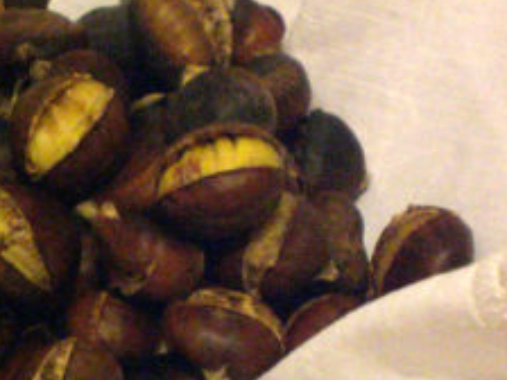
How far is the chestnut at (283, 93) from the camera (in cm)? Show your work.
Endpoints: (255, 57), (293, 130)
Real size ≈ 2.7 cm
Size in the image = sqrt((293 - 255)^2 + (130 - 57)^2) = 82 px
Focal length ≈ 1480 px
Depth = focal length * real size / size in the image = 1480 * 2.7 / 82 = 48.7 cm
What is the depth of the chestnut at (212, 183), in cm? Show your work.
Endpoints: (154, 180), (288, 180)
Real size ≈ 3.8 cm
Size in the image = 288 - 154 = 134 px
Depth = focal length * real size / size in the image = 1480 * 3.8 / 134 = 42.0 cm
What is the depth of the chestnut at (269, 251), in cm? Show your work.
Endpoints: (308, 198), (223, 285)
Real size ≈ 3.6 cm
Size in the image = sqrt((308 - 223)^2 + (285 - 198)^2) = 122 px
Depth = focal length * real size / size in the image = 1480 * 3.6 / 122 = 43.7 cm
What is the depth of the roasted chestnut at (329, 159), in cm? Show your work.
Endpoints: (323, 109), (323, 194)
Real size ≈ 2.6 cm
Size in the image = 194 - 109 = 85 px
Depth = focal length * real size / size in the image = 1480 * 2.6 / 85 = 45.3 cm
